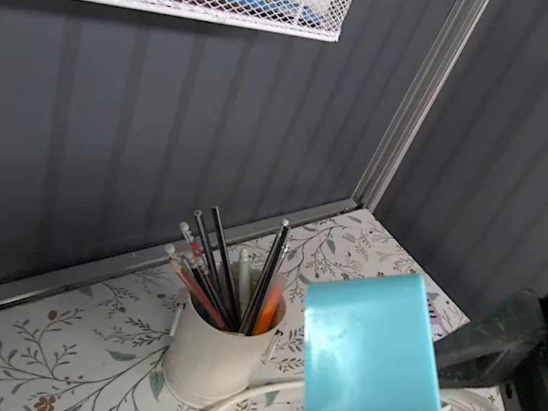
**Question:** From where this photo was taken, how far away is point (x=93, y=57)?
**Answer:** About 19.0 in

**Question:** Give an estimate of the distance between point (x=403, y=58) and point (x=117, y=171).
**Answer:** About 17.0 in

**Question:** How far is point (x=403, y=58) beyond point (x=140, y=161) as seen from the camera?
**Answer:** About 5.8 in

